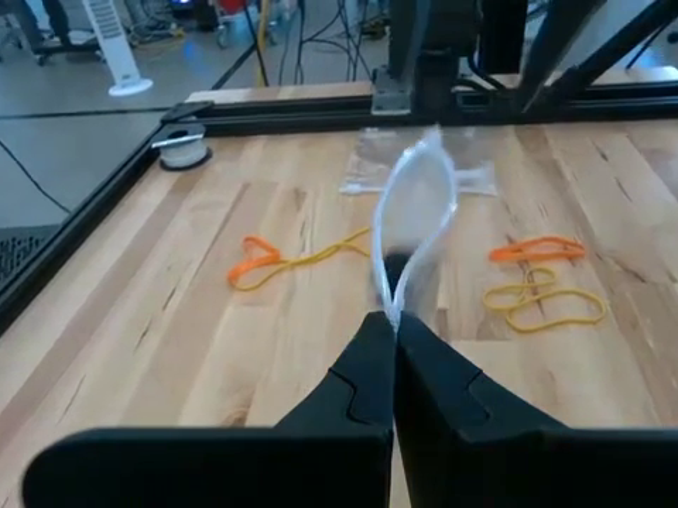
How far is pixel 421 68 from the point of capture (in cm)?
55.7

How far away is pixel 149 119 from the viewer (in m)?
2.827

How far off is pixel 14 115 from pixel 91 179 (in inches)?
55.97

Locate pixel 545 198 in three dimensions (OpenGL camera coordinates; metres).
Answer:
(0.205, 0.055, -0.447)

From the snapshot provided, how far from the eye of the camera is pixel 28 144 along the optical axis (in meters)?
2.726

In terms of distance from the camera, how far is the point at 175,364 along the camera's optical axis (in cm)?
33.6

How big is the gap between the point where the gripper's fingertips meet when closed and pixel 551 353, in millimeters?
242

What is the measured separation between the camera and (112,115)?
2.960 metres

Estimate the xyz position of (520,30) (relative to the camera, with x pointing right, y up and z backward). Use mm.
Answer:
(349, 430, -869)

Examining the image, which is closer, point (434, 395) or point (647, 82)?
point (434, 395)

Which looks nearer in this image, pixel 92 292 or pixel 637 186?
pixel 92 292

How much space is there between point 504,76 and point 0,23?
528.8cm

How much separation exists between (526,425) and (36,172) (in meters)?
2.892

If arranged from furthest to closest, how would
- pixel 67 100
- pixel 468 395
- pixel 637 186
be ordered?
1. pixel 67 100
2. pixel 637 186
3. pixel 468 395

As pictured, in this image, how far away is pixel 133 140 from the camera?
2599 mm

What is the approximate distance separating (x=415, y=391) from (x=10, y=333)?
16.51 inches

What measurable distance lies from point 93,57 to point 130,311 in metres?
4.530

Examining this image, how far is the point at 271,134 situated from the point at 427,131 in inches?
8.20

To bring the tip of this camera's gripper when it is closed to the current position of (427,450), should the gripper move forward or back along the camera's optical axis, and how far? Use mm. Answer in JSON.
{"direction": "back", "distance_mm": 38}

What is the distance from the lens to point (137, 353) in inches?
13.72

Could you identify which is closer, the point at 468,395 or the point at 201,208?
the point at 468,395

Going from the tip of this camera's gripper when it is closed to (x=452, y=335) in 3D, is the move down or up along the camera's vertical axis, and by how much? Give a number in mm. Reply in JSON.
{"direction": "down", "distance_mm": 38}

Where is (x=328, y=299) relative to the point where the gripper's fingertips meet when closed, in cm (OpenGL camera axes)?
(-2.1, -1.7, -26.1)

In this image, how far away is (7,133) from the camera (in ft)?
9.526

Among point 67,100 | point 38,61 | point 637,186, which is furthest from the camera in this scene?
point 38,61

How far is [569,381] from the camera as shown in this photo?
28.8cm

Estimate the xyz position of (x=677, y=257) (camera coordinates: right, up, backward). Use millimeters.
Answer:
(277, -3, -364)
